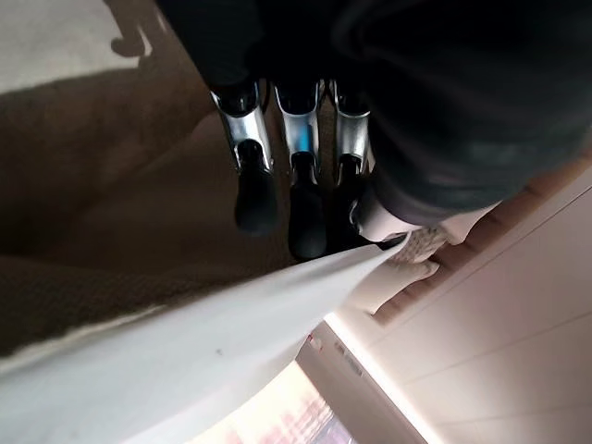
(1) Depth reading at point (363, 122)?
Solution: 122 mm.
(2) Report the depth value at point (75, 68).
Solution: 200 mm.
(3) For this image, determine the depth of point (63, 385).
Solution: 94 mm.
(4) How far is point (75, 68) located from point (97, 399)?
Solution: 215 mm.
(5) Find which of point (18, 152) and point (97, 399) lies farther from the camera.
Solution: Point (18, 152).
(6) Could you estimate how far point (410, 132) is from the camera?
Solution: 61 mm.
(7) What is the distance between the camera and point (57, 30)?
Solution: 190 mm.
